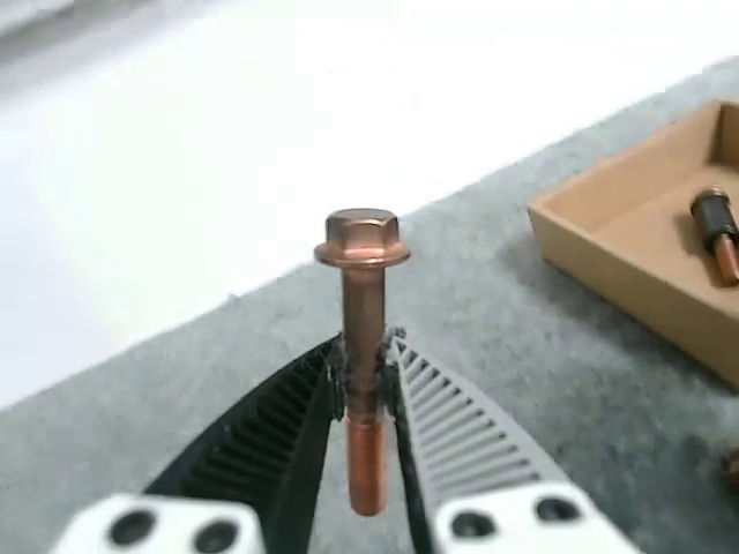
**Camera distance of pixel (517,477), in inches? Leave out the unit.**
3

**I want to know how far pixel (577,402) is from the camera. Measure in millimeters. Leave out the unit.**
261

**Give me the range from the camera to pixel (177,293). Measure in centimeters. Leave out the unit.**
44

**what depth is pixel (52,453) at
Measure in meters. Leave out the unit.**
0.38

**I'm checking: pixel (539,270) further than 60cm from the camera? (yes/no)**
No.

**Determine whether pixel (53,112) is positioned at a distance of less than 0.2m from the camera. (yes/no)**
No.

